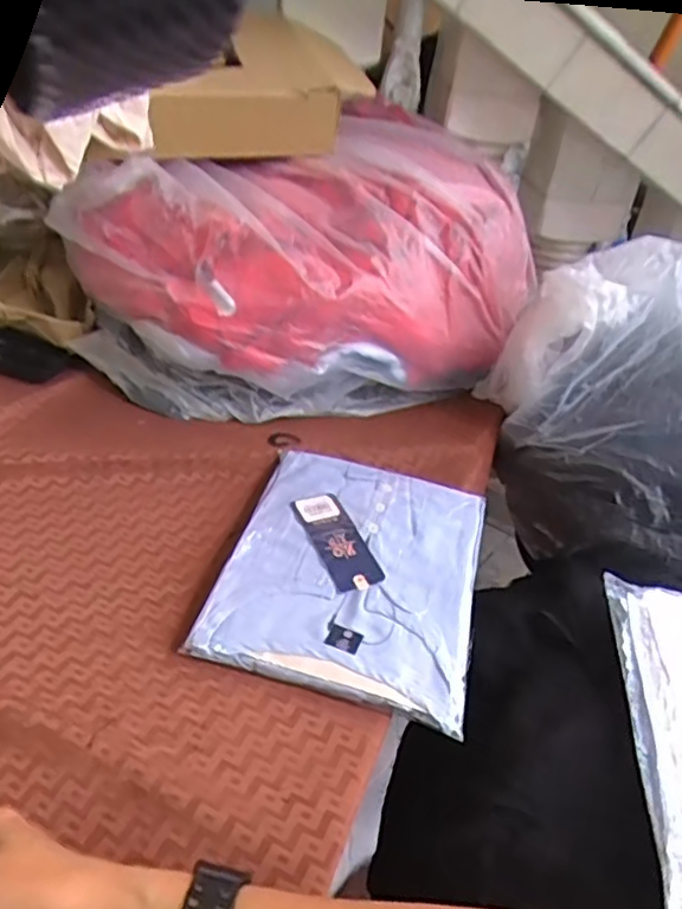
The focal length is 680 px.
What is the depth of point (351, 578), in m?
0.590
